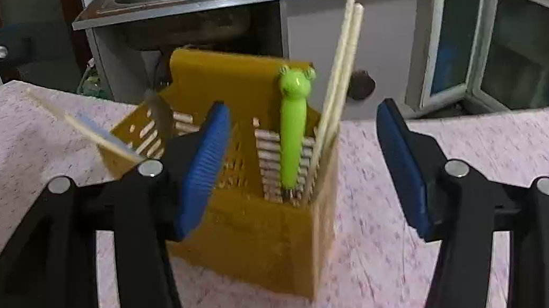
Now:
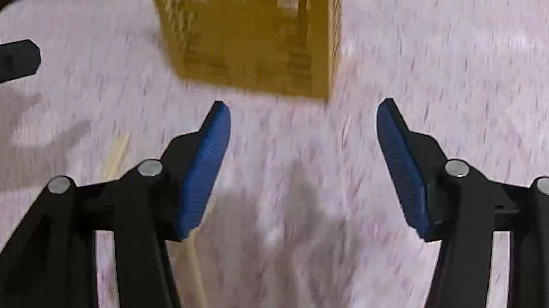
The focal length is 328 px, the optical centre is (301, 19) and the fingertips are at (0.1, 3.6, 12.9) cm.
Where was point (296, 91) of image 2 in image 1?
[278, 288]
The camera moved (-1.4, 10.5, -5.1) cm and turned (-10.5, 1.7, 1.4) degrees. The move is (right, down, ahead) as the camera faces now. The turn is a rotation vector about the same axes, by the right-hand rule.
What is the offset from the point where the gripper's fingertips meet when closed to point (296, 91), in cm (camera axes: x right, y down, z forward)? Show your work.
Same point in image 1: (278, 288)
Lens distortion: too large to triangulate
Depth ≈ 26.3 cm
Right of the camera = (x - centre x) × depth / focal length = (296 - 301) × 26.3 / 328 = -0.4 cm
Down from the camera = (y - centre y) × depth / focal length = (91 - 19) × 26.3 / 328 = 5.8 cm
Offset = (right, down, depth) - fingertips = (-0.4, 5.8, 26.3) - (0.1, 3.6, 12.9) = (-0.5, 2.2, 13.4) cm
Between the fingers? no
